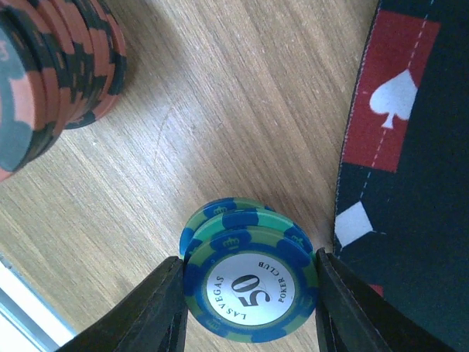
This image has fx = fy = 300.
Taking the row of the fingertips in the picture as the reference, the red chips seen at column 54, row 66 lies above it.
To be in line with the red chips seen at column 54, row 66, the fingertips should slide 3.7 centimeters to the left.
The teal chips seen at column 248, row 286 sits 1.0 centimeters from the gripper's fingertips.
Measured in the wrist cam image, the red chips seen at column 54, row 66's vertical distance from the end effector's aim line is 6.4 centimeters up.
